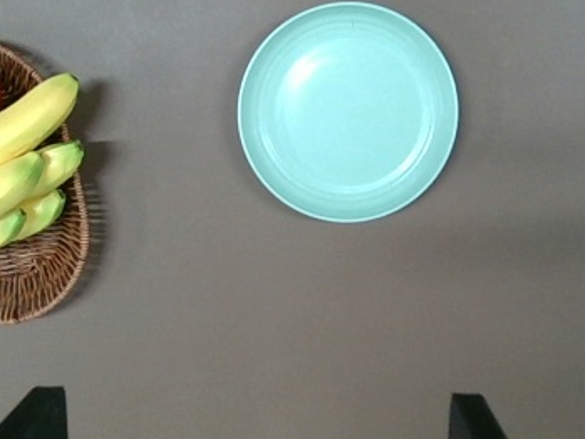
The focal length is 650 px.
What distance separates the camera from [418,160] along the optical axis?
0.597 metres

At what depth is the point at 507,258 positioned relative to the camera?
62.6 cm

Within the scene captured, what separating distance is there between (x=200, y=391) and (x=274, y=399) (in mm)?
77

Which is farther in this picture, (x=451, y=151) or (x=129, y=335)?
(x=129, y=335)

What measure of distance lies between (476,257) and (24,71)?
0.458m

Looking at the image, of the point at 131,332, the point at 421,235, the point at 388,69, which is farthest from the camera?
the point at 131,332

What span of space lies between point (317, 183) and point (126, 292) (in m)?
0.225

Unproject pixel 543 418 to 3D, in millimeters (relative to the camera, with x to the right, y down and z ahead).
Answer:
(253, 200, 659)

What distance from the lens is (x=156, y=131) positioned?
0.623 meters

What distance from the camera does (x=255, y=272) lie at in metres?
0.647

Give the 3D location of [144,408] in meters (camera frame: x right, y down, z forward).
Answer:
(-0.154, 0.196, 0.690)

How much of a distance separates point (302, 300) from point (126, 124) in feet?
0.797

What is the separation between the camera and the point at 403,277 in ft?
2.092

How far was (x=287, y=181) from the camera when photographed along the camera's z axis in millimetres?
609

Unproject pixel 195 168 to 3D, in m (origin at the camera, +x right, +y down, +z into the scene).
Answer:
(-0.094, -0.050, 0.628)

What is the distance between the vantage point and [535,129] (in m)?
0.597

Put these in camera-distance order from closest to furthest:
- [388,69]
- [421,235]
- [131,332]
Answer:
[388,69]
[421,235]
[131,332]

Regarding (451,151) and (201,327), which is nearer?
(451,151)

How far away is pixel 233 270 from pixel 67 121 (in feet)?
0.711

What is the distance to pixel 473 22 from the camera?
22.80 inches

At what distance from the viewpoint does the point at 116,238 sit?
650 millimetres

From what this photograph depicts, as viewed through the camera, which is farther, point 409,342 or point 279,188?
point 409,342

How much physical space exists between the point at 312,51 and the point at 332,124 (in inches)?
2.76
